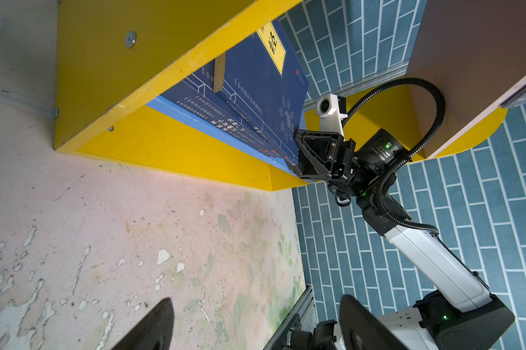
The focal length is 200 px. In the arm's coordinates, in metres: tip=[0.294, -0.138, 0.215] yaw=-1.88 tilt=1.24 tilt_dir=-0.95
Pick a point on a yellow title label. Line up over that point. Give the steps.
Yellow title label: at (270, 41)
Where the gripper would land: (66, 294)
Error right in the image ~ 0.035 m
Error up in the image ~ 0.231 m
Image right, in the arm's axes = (cos(yaw), sin(yaw)) = (cos(-1.88), sin(-1.88)) = (-0.304, -0.953)
Image up, in the arm's axes = (-sin(yaw), cos(yaw)) = (0.953, -0.304)
Move = error right * image right + error up * image up = 0.035 * (-0.304, -0.953) + 0.231 * (0.953, -0.304) = (0.210, -0.104) m
Target = tip + move = (0.294, -0.138) + (0.210, -0.104) = (0.504, -0.242) m
Length of the move = sqrt(0.210**2 + (-0.104)**2) = 0.234 m
Lined up to begin with (within 0.02 m)? 0.234 >= 0.02, so no
